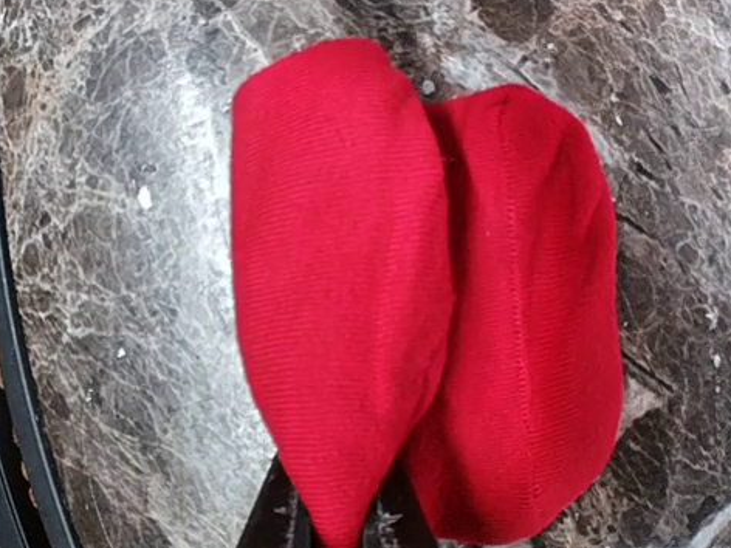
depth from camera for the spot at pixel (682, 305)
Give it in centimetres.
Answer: 9.4
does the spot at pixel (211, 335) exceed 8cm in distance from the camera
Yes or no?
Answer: Yes
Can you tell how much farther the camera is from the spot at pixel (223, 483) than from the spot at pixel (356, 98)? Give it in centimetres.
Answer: 2.9
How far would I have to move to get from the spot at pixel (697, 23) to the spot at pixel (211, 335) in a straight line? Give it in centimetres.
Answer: 12.8
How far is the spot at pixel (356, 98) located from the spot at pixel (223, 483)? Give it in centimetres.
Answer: 7.9
